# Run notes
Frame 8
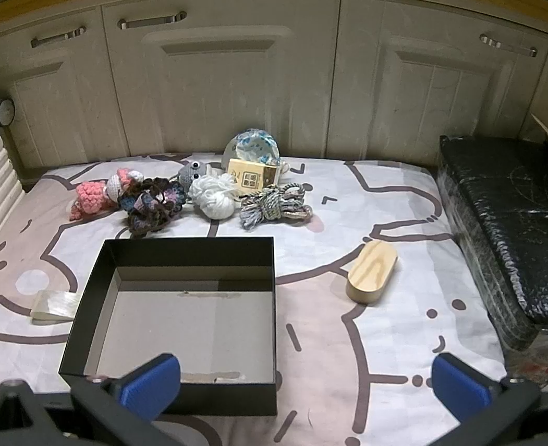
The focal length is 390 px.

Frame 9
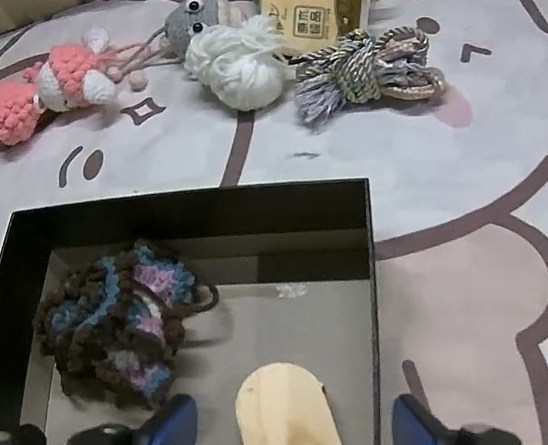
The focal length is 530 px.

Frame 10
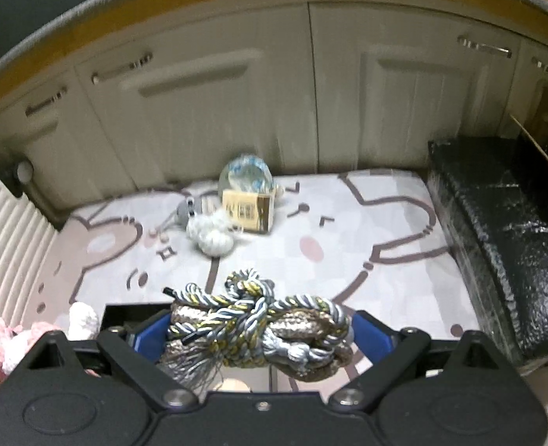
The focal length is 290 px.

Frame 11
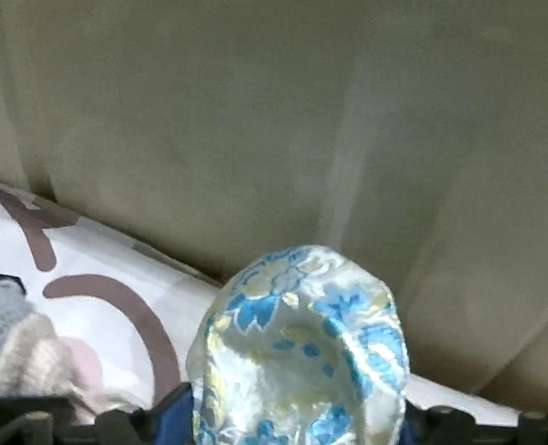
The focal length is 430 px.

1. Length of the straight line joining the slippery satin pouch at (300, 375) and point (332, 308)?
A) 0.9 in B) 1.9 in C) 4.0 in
A
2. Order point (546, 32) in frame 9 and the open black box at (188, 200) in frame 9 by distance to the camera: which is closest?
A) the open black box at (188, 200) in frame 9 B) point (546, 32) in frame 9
A
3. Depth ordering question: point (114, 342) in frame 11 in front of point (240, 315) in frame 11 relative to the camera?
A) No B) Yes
A
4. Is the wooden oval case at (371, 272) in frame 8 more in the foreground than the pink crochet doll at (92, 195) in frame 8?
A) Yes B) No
A
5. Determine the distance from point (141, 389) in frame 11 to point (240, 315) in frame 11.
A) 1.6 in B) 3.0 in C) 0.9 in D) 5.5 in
B
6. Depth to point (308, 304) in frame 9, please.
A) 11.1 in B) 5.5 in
A
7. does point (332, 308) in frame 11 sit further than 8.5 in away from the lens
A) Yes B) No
B
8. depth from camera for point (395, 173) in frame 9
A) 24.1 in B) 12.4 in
B
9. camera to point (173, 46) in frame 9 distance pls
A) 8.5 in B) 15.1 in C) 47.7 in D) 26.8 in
B
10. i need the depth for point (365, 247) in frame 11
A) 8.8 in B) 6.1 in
B
